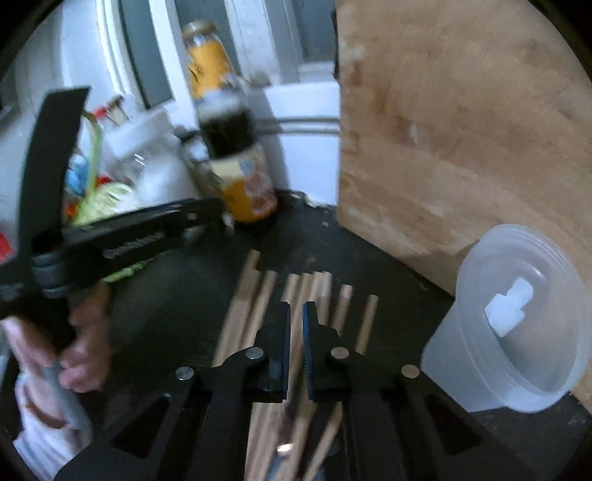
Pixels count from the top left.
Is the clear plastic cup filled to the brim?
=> No, it holds only a little something white and is mostly empty.
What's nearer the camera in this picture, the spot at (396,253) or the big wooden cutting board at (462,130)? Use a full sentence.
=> Between the spot at (396,253) and the big wooden cutting board at (462,130), the one that comes first in depth is the big wooden cutting board at (462,130).
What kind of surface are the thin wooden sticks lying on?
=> A dark, black countertop.
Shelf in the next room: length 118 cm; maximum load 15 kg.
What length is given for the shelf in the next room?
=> The shelf's length is given as 118 cm.
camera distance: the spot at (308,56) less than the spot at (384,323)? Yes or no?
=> No.
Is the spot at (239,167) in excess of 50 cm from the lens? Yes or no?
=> No.
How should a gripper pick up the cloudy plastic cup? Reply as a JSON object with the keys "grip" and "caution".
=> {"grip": "hold it gently by the sides or the rim", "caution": "avoid squeezing hard or tipping out the white contents"}
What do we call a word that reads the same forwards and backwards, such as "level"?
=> A word that reads the same in both directions is called a palindrome.
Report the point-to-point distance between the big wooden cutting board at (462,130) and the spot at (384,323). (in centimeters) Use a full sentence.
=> Between the big wooden cutting board at (462,130) and the spot at (384,323), the distance is 15.4 cm.
